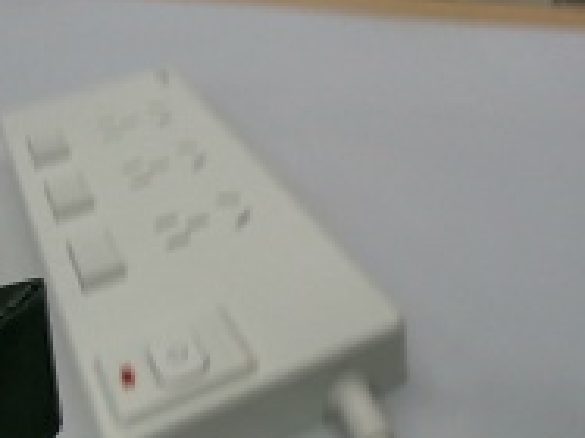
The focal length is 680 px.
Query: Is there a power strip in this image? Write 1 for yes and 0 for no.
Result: 1
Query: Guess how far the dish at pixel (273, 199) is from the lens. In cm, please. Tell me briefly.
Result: The camera can't see the dish from here.
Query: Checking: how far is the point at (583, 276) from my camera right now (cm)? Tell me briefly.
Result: Its depth is about 22.9 cm.
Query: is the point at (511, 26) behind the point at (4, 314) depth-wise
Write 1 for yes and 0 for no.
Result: 1
